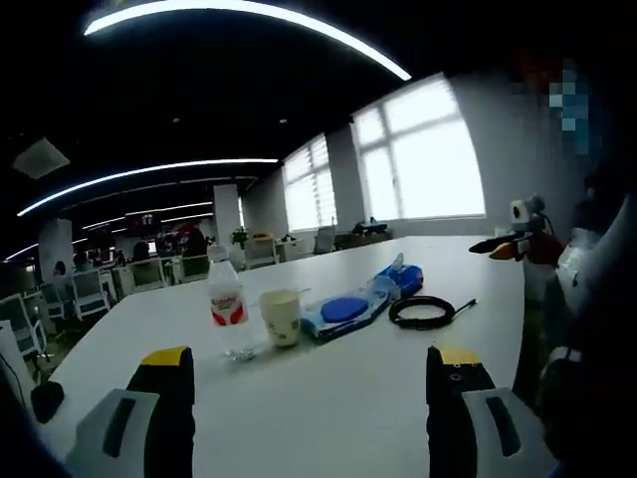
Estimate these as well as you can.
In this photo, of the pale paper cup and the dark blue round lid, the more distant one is the dark blue round lid.
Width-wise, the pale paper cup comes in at 5.6 centimeters.
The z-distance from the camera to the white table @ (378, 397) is 18.4 centimeters.
